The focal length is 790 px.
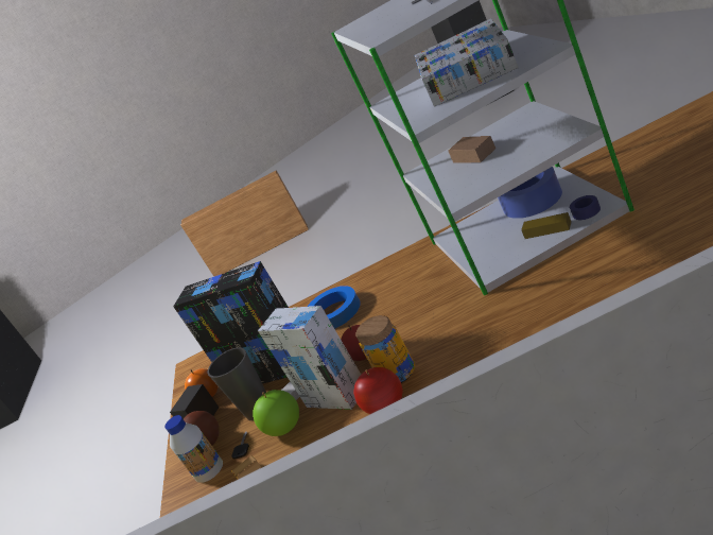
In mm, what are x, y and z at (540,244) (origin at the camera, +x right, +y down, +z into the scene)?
(317, -39, 1360)

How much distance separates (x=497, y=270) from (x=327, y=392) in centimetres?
36.5

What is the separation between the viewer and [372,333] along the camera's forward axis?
1.198 meters

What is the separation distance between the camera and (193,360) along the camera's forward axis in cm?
161.9

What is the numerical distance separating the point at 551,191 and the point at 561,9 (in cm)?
36.1

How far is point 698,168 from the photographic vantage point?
136.4 cm

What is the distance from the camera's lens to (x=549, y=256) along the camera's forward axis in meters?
1.343

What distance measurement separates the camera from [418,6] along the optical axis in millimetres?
1226

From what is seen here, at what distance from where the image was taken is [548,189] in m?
1.437

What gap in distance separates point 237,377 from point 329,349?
180 millimetres

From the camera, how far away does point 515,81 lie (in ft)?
3.975

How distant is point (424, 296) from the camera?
1419mm

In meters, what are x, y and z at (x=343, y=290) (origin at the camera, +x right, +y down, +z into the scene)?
(-0.026, 0.044, 1.525)

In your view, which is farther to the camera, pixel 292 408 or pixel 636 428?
pixel 292 408

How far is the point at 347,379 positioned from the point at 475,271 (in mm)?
283

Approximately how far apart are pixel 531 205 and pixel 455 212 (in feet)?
0.778

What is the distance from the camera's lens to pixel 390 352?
3.954 feet

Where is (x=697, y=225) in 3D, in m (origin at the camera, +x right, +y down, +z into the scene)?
(0.529, -0.065, 1.232)

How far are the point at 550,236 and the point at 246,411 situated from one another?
1.972 feet
